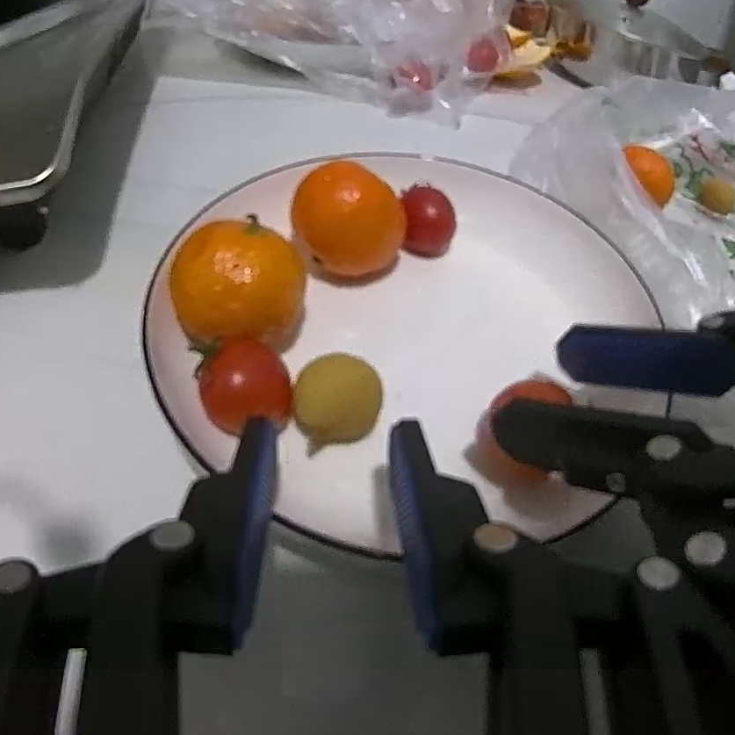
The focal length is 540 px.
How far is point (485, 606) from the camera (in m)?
0.068
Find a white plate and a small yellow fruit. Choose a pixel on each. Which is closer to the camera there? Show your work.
White plate: pixel (507, 297), depth ≈ 20.9 cm
Small yellow fruit: pixel (335, 397), depth ≈ 14.6 cm
Comparison: 14.6 < 20.9
Closer: small yellow fruit
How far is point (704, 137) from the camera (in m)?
0.271
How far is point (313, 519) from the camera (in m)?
0.134
